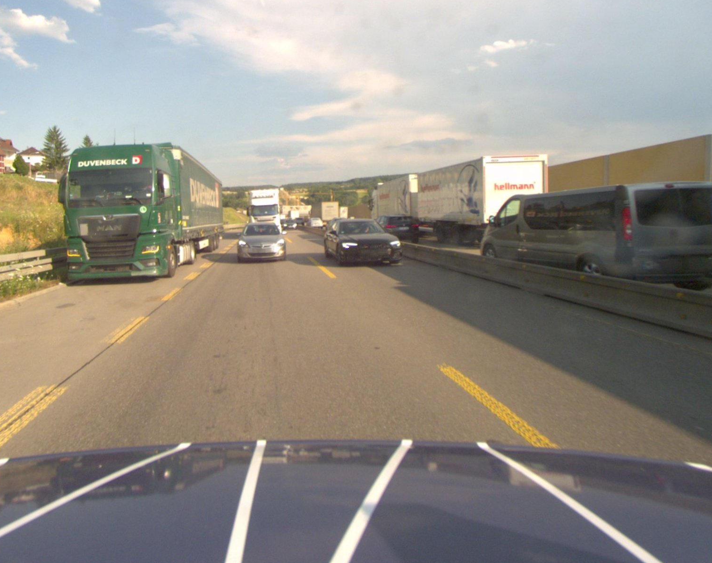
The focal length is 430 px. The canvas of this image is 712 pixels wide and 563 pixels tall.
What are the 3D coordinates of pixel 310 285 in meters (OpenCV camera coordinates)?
(-1.18, 0.10, 10.50)

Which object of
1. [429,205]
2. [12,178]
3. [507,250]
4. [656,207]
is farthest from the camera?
[12,178]

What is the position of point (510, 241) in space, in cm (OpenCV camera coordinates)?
(348, -102, 1122)

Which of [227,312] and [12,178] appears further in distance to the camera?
[12,178]

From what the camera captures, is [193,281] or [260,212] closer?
[193,281]

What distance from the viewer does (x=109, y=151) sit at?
31.3ft

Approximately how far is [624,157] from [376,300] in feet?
66.0

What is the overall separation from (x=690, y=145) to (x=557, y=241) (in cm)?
1512

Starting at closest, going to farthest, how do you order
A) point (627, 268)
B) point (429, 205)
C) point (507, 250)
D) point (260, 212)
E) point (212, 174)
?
point (627, 268) < point (507, 250) < point (212, 174) < point (429, 205) < point (260, 212)

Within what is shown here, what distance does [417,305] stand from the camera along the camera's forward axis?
27.3 ft

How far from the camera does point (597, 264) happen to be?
8.57 meters

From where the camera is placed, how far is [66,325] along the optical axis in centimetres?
643

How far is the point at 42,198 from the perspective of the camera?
53.6m

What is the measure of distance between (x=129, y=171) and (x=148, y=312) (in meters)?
4.31

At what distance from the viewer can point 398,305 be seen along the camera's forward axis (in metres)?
8.38

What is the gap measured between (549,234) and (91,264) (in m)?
10.2

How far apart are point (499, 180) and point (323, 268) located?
8378mm

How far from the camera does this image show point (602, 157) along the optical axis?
81.3 feet

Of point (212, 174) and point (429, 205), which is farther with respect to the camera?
point (429, 205)

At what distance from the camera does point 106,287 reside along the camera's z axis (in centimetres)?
1028

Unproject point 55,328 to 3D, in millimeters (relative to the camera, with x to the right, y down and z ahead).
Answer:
(-4913, 819, 6314)

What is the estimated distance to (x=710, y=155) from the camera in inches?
773

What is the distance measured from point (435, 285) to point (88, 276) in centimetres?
827
